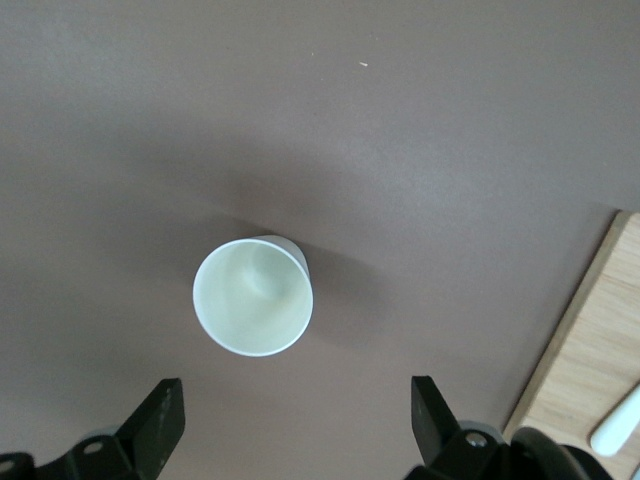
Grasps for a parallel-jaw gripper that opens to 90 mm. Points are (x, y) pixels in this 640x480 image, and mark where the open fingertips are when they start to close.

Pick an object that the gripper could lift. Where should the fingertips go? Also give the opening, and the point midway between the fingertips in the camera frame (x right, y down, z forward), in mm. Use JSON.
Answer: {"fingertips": [[207, 248], [313, 323]], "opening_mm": 90, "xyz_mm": [-42, 31, 269]}

